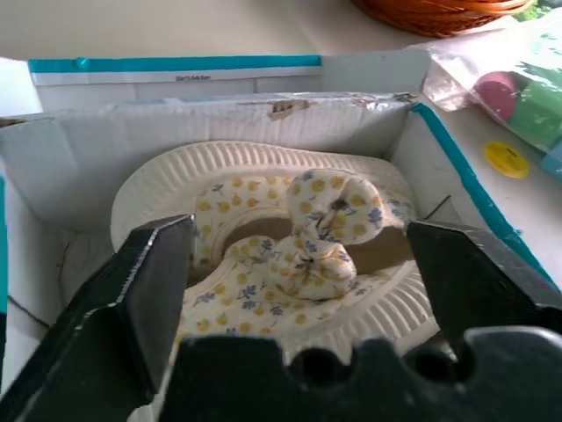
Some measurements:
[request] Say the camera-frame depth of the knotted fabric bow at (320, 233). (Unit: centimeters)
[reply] 13.7
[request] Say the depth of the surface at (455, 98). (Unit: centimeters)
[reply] 32.5
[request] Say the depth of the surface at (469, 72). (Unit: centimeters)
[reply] 30.6
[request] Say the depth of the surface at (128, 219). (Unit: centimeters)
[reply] 16.3
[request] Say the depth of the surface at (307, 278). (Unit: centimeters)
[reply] 14.6
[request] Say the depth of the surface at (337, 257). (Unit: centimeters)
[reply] 14.5
